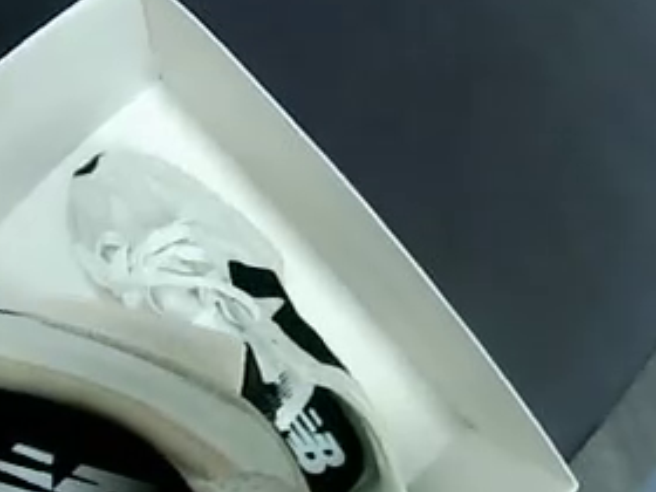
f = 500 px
From where the picture was taken, point column 345, row 425 is about 0.314 m away.
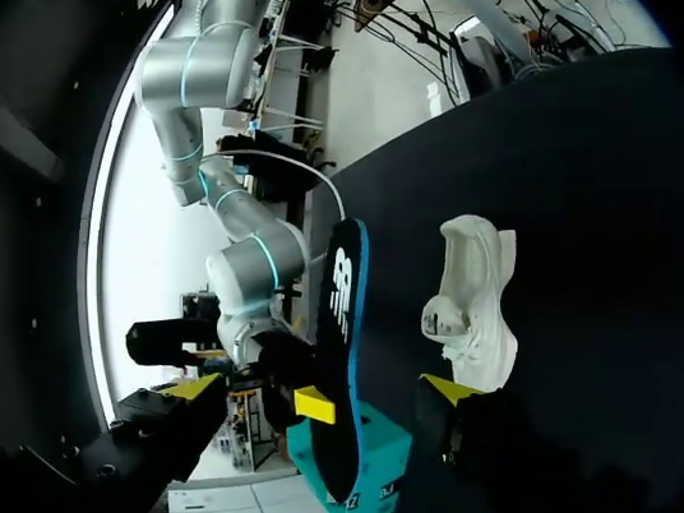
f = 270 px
From where the picture was taken, point column 277, row 123 is about 3.071 m away.
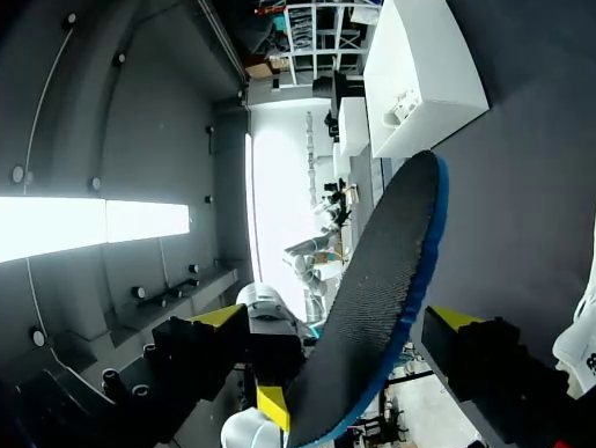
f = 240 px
From where the picture was taken, the white box near column 424, row 74 is about 0.293 m away.
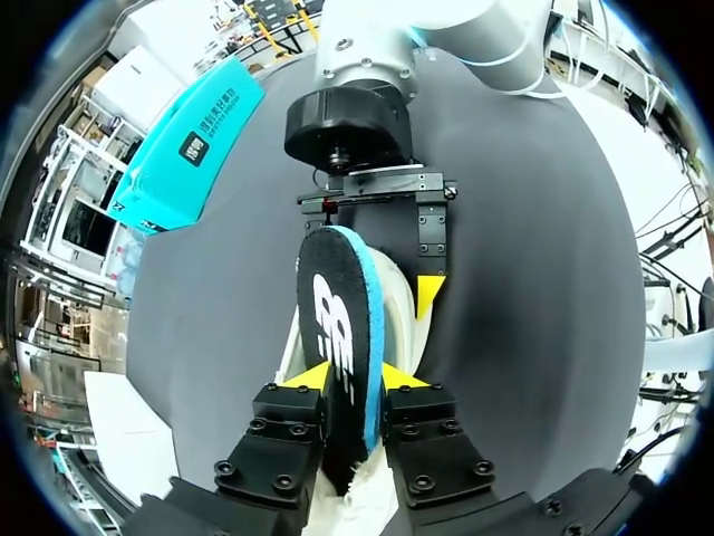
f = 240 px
From where the picture was taken, the insole near column 335, row 319 is about 0.107 m away.
